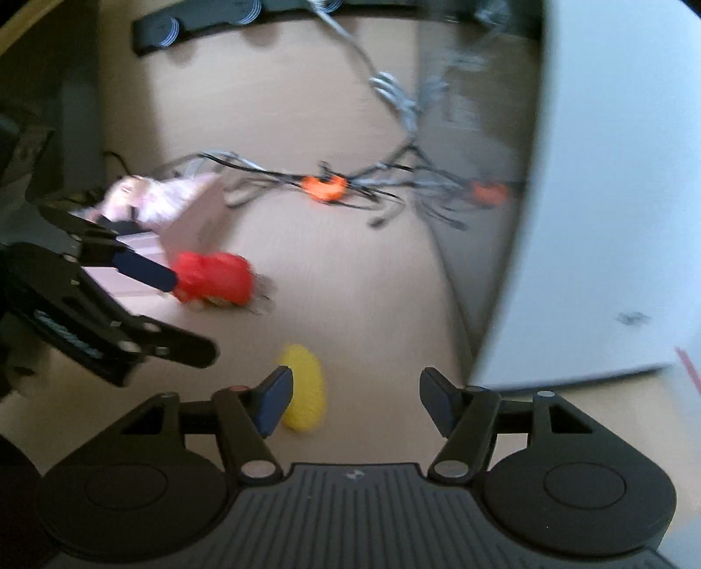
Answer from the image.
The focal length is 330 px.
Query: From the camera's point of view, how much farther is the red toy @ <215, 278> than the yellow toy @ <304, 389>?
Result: approximately 2.4 inches
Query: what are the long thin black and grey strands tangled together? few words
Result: a bunch of cables
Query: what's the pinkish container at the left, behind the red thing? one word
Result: Box
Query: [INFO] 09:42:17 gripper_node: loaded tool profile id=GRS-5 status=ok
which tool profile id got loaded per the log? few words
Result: GRS-5
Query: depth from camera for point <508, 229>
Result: approximately 5.7 inches
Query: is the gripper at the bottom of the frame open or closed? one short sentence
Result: The gripper is open.
